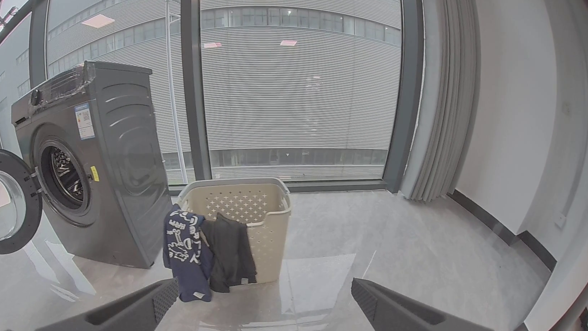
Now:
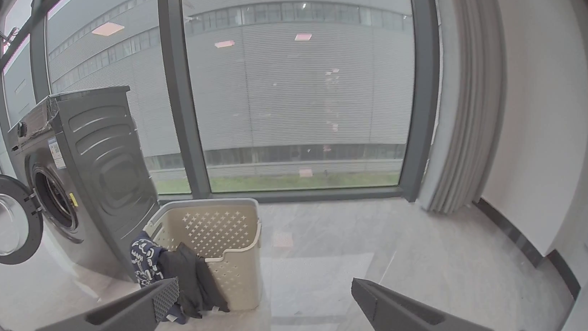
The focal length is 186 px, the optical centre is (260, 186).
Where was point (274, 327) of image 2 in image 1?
[297, 294]
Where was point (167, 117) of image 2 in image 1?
[175, 107]
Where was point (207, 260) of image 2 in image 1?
[248, 225]
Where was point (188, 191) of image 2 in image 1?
[188, 182]
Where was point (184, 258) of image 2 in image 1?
[227, 224]
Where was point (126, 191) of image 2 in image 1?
[143, 172]
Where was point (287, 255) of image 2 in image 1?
[295, 235]
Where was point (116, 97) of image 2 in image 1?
[141, 77]
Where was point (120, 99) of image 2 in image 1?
[144, 80]
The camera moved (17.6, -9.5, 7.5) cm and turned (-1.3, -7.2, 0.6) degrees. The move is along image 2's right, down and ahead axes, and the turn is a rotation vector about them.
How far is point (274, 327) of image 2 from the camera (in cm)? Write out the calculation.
Same point in image 1: (297, 294)
Lens distortion: too large to triangulate
Estimated depth ~ 55.3 cm
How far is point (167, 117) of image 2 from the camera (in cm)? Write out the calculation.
Same point in image 1: (175, 107)
Lens distortion: too large to triangulate
Estimated depth ~ 108.9 cm
